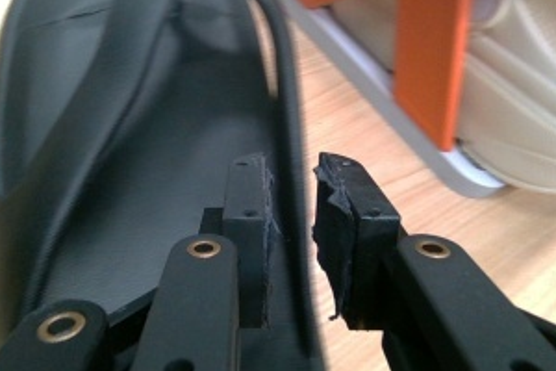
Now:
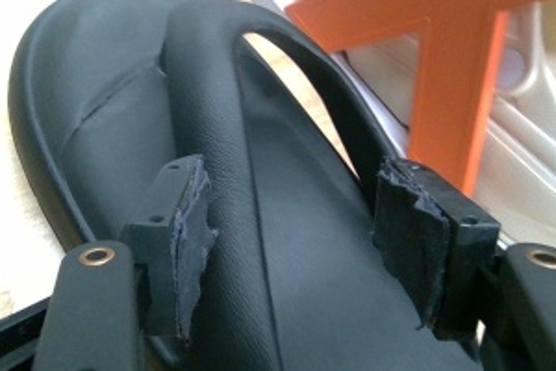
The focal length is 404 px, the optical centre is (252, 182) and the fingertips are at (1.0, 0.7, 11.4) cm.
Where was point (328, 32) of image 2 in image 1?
out of view
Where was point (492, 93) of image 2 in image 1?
[466, 28]
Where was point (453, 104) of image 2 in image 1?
[431, 41]
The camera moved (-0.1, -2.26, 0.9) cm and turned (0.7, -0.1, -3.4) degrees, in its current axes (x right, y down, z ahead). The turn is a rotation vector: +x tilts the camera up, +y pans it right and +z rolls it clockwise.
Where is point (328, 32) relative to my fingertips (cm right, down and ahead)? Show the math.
Match in image 1: out of view, so can't triangulate
Depth by eye ≈ 20.6 cm
Right of the camera = (x − centre x) × depth ÷ focal length = (328 − 252) × 20.6 ÷ 404 = 3.9 cm
Down from the camera = (y − centre y) × depth ÷ focal length = (32 − 182) × 20.6 ÷ 404 = -7.6 cm
From the fingertips = (right, down, depth) − fingertips = (3.9, -7.6, 20.6) − (1.0, 0.7, 11.4) = (2.9, -8.3, 9.2) cm
Would closing now pinch that exact spot? no
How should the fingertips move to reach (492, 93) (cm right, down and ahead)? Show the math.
Match in image 1: (466, 28)
Lens distortion: small
With the camera's turn undone = (466, 28) rotated by (-0.7, 0.1, 3.4) degrees = (475, 46)
Disparity in y = 46 − 93 = -47 px
Pixels from centre = 46 − 182 = -136 px
Depth = (focal length × move down − pixels from centre × move ahead) ÷ disparity = (404 × (-2.26) − (-136) × 0.9) ÷ (-47) = (-913.04 − (-122.4)) ÷ (-47) = -790.64 ÷ (-47) = 16.8 cm
Right of the camera = (x − centre x) × depth ÷ focal length = (492 − 252) × 16.8 ÷ 404 = 10.0 cm
Down from the camera = (y − centre y) × depth ÷ focal length = (93 − 182) × 16.8 ÷ 404 = -3.7 cm
From the fingertips = (right, down, depth) − fingertips = (10.0, -3.7, 16.8) − (1.0, 0.7, 11.4) = (9.0, -4.4, 5.4) cm
Would closing now pinch that exact spot? no
